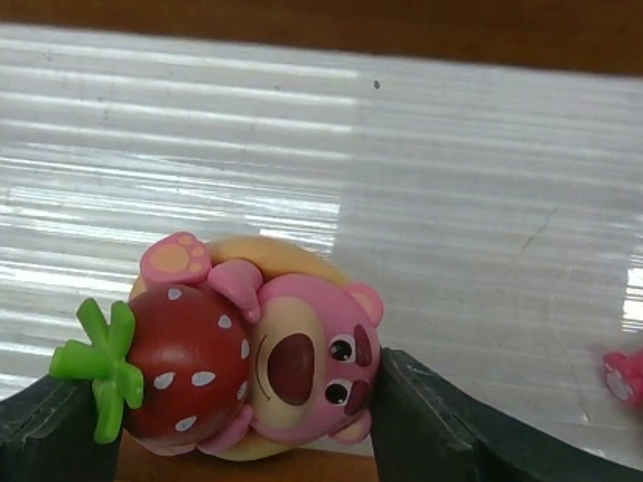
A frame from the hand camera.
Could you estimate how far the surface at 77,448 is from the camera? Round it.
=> 10 centimetres
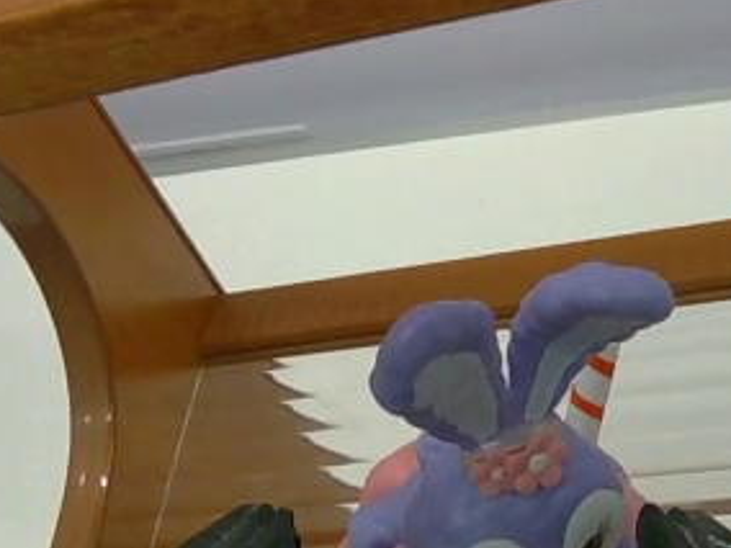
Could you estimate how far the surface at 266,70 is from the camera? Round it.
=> 58 centimetres
